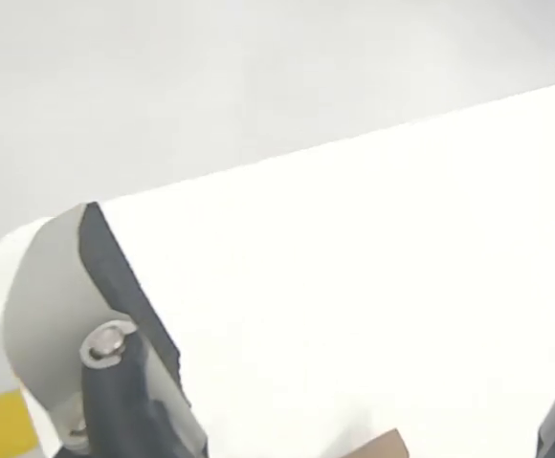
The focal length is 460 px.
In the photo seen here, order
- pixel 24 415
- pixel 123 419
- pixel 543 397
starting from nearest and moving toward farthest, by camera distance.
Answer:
1. pixel 123 419
2. pixel 543 397
3. pixel 24 415

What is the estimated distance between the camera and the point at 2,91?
1.054 meters

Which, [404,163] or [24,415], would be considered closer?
[404,163]

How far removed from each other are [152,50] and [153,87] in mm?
129

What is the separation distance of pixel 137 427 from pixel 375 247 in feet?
0.904

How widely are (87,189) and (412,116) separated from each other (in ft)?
2.885

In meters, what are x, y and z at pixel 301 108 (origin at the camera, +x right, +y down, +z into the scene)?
(0.064, -0.322, 1.227)

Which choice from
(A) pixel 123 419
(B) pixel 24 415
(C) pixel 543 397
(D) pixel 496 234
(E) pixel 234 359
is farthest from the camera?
(B) pixel 24 415

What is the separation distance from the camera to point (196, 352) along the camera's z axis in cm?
27.1

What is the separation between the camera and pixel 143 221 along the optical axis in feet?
0.996

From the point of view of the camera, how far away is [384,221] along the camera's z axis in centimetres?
34.9

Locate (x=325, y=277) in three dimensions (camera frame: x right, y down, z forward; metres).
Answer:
(0.033, 0.033, 0.314)

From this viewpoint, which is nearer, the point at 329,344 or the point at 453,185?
the point at 329,344

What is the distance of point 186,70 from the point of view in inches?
47.25

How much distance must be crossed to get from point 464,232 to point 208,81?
973 mm

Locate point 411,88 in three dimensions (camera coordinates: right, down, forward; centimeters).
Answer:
(41.6, -44.3, 138.1)

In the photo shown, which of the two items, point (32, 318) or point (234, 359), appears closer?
point (32, 318)

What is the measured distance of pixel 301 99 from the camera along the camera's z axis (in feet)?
4.073

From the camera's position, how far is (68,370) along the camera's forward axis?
9.0cm

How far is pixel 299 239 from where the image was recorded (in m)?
0.324

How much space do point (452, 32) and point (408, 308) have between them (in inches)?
63.57

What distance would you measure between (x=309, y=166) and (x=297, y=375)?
15.8 centimetres

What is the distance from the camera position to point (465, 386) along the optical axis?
0.296m
